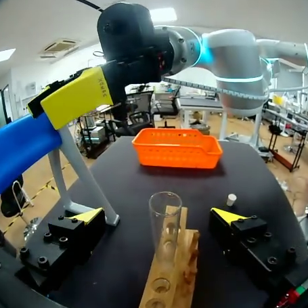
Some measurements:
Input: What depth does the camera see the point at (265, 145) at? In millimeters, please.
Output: 2253 mm
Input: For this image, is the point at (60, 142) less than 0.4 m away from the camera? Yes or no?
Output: Yes
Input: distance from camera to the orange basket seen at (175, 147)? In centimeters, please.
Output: 43.0 cm
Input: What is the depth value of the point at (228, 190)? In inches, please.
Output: 14.3 in
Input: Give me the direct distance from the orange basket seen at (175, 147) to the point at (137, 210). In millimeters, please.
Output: 215 mm
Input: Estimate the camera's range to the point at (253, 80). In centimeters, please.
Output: 18.4 cm
